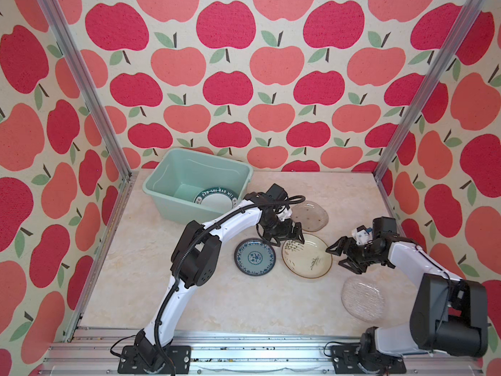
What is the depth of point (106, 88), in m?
0.955
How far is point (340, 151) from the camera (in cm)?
118.7
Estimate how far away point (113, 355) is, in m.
0.740
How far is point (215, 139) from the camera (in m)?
1.132
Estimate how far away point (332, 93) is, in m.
0.990
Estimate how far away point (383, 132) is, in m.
1.103
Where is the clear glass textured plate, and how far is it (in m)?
(364, 299), 0.869 m
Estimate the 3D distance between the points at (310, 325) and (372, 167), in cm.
81.3
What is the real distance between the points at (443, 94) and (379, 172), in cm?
43.0
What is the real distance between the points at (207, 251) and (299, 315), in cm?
45.4
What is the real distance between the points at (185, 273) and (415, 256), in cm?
50.5
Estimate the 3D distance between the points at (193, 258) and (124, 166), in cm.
80.6
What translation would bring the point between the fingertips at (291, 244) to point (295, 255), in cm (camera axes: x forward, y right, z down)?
4.4, 2.2, 4.8
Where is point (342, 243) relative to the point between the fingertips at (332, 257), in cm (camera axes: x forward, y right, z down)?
-7.3, 0.6, -6.0
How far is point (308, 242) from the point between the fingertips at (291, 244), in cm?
10.4
